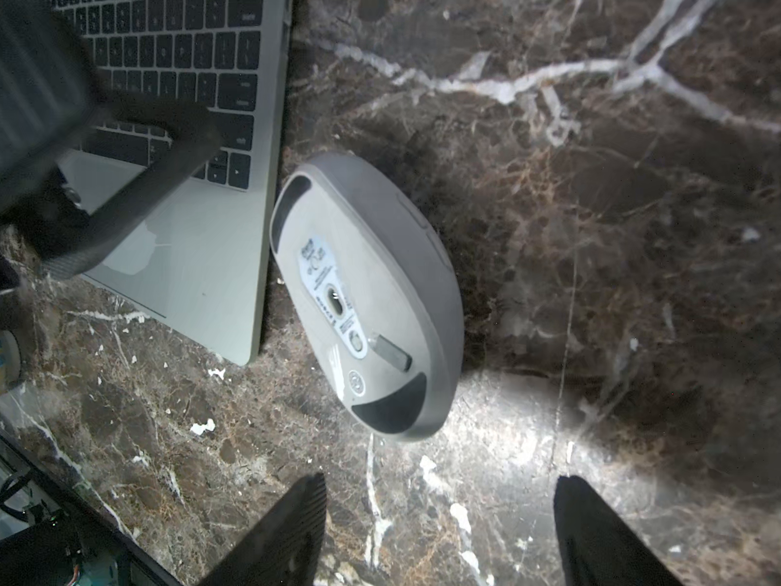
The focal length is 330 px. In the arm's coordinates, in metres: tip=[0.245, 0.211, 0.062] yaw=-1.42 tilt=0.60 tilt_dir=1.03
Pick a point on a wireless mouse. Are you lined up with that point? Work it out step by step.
Wireless mouse: at (357, 249)
Spot straight below the gripper: (492, 419)
Error right in the picture ≈ -0.029 m
Error up in the picture ≈ 0.064 m
Picture right, in the arm's axes = (cos(yaw), sin(yaw)) = (cos(-1.42), sin(-1.42)) = (0.150, -0.989)
Picture up, in the arm's axes = (-sin(yaw), cos(yaw)) = (0.989, 0.150)
Move = error right · picture right + error up · picture up = -0.029 · (0.150, -0.989) + 0.064 · (0.989, 0.150) = (0.059, 0.038) m
Target = tip + move = (0.245, 0.211) + (0.059, 0.038) = (0.304, 0.249) m
Length of the move = √(0.059² + 0.038²) = 0.070 m
Lined up (within 0.02 m)? 0.070 ≥ 0.02, so no
